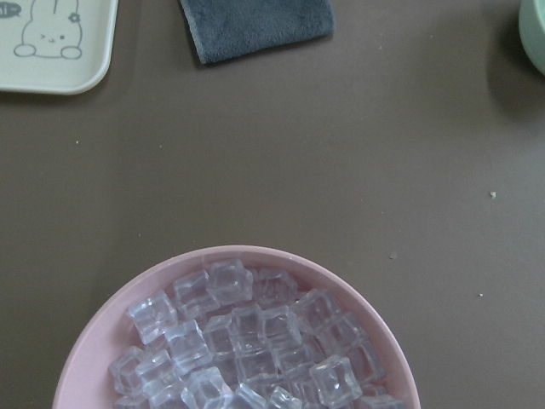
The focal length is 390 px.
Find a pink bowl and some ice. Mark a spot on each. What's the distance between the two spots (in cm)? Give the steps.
Pink bowl: at (83, 388), depth: about 23.1 cm
Ice: at (334, 377), depth: about 24.1 cm
Gap across the image: about 14.9 cm
Depth gap = 24.1 - 23.1 = 1.0 cm
Distance = sqrt(gap across the image^2 + depth gap^2) = sqrt(14.9^2 + 1.0^2) = 14.9 cm
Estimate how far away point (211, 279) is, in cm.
25.0
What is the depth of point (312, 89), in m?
0.342
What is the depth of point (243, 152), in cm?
33.4
